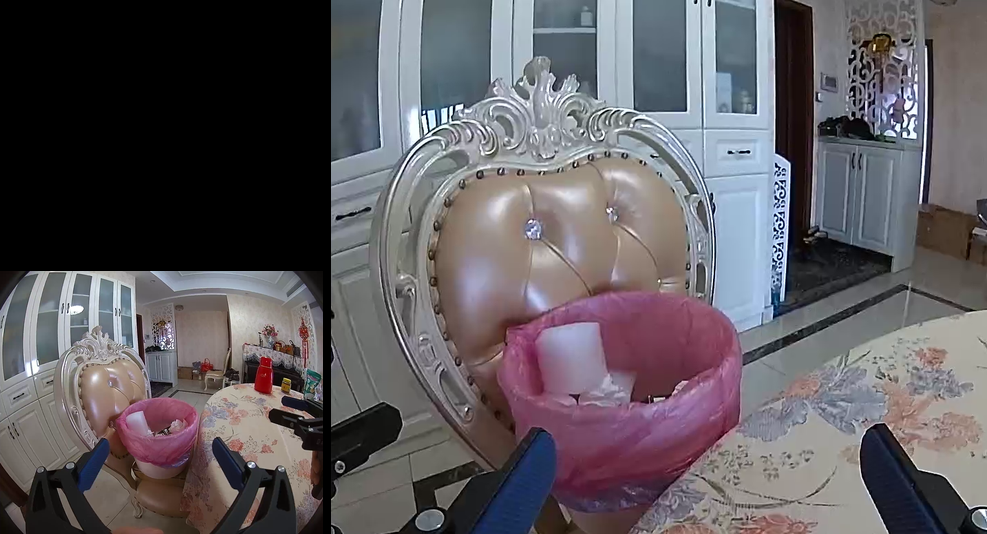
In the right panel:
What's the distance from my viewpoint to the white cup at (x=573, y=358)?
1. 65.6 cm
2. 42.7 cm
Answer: 2
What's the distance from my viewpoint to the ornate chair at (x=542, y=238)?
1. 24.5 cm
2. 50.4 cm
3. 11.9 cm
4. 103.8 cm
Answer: 2
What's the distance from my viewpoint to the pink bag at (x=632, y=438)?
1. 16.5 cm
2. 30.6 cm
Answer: 2
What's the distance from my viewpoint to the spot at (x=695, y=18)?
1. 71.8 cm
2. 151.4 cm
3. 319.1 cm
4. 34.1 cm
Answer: 2
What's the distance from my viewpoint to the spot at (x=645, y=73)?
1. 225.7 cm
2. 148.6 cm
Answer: 2
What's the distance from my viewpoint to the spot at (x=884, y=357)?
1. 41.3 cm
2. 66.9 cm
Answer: 1
